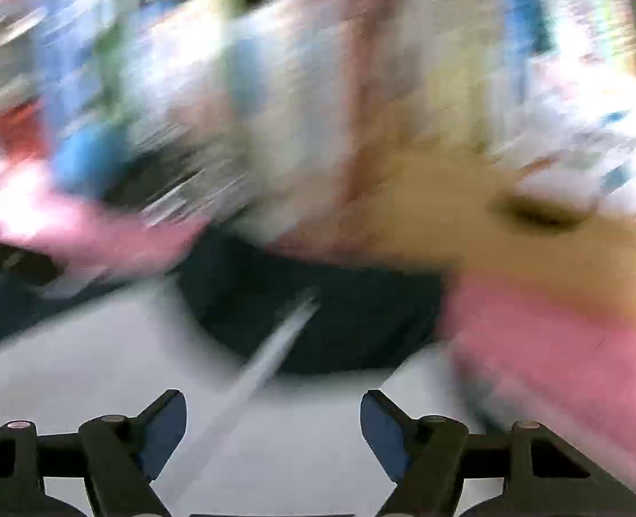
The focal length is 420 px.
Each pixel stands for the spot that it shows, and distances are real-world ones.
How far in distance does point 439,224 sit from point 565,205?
0.079 m

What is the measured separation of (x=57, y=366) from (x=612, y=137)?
0.328m

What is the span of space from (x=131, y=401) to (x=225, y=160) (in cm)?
21.8

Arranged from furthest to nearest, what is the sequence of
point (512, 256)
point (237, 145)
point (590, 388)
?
point (237, 145) → point (512, 256) → point (590, 388)

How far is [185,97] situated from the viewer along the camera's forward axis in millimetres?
322

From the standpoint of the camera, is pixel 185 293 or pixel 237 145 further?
pixel 237 145

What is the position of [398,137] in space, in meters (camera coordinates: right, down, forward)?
(0.055, -0.082, 0.286)

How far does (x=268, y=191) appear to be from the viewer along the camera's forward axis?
0.321m

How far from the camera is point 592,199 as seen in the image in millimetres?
210

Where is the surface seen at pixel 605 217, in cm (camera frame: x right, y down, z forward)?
(16.8, -2.7, 21.1)

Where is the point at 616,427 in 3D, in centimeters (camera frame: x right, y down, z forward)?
(15.8, 8.1, 17.2)

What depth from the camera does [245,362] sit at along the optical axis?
20.9 centimetres

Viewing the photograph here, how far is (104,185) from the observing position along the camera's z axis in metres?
0.365

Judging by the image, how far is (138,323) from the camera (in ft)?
0.761

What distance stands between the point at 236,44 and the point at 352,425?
26.3 centimetres

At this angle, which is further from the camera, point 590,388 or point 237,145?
point 237,145

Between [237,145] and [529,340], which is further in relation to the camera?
[237,145]

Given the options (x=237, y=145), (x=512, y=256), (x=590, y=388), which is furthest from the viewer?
(x=237, y=145)

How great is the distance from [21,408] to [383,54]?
30.8 centimetres

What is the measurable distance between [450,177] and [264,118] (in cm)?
14.3

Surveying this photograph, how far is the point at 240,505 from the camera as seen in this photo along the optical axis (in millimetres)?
138

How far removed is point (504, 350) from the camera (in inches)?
8.77

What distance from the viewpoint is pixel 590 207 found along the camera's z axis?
0.699 feet
